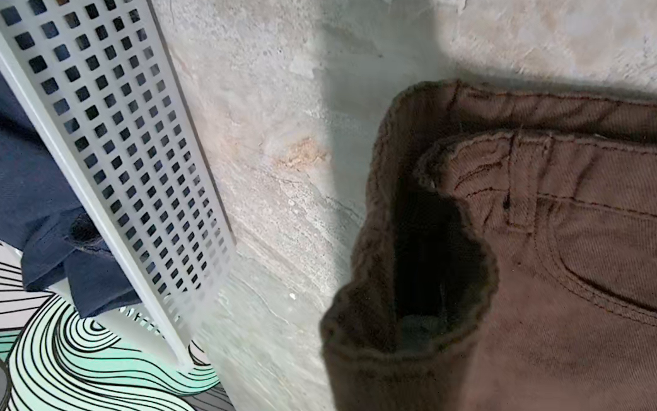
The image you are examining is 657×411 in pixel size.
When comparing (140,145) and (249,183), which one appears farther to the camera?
(249,183)

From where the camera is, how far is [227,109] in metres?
0.322

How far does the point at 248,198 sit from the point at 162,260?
0.262 ft

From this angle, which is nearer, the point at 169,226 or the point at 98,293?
the point at 169,226

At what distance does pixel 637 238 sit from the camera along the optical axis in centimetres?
17.0

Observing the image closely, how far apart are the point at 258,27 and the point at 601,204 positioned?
205 mm

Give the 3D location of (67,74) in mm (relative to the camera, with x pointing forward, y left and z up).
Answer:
(257, 136, 65)

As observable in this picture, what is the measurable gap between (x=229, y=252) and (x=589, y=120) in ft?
1.062

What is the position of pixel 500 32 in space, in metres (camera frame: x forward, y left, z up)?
(0.176, -0.074, 0.069)

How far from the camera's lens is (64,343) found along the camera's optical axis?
570mm

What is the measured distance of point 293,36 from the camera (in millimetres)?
249

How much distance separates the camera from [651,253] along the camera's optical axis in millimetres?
170

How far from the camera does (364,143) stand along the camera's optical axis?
25.8 centimetres

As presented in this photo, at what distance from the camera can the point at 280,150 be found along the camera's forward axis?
31.1cm

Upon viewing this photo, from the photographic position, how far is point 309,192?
0.317 metres

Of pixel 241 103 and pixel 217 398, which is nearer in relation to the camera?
pixel 241 103

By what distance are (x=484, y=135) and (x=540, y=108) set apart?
26 mm
